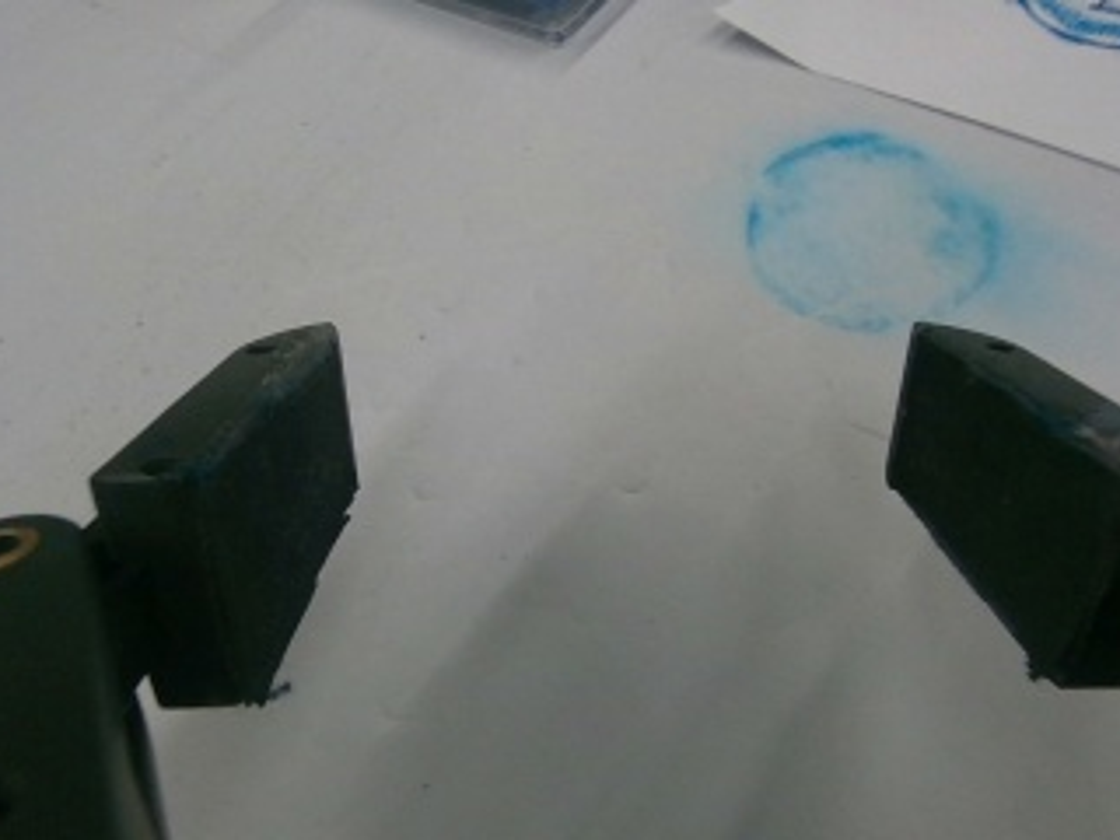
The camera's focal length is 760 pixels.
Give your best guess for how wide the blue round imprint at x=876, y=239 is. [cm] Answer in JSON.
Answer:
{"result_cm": 4.6}
